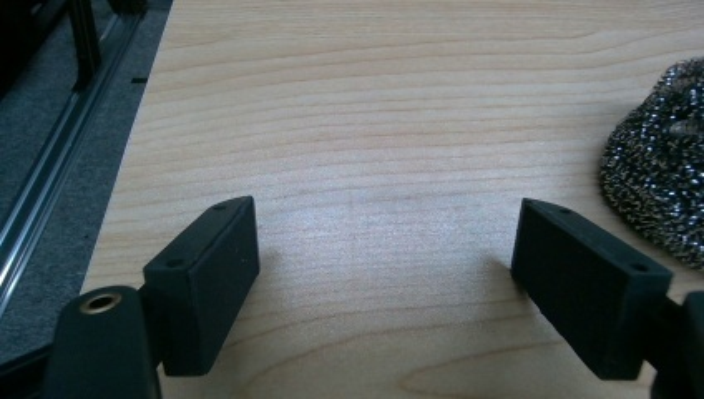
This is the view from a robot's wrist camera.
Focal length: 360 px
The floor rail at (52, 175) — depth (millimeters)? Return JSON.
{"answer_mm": 915}

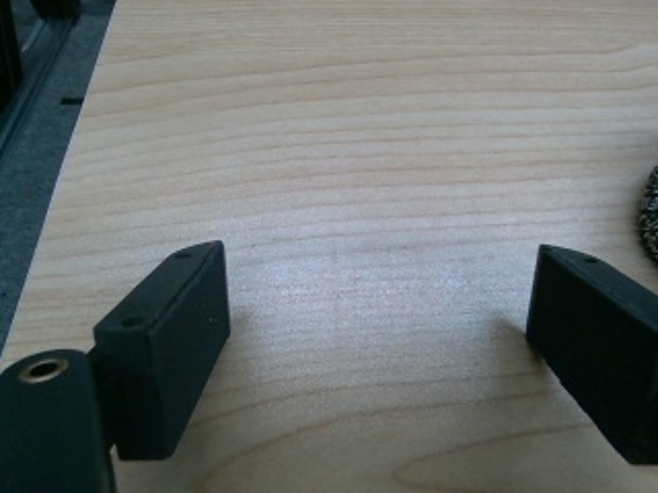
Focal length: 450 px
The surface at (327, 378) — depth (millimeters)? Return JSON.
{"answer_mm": 101}

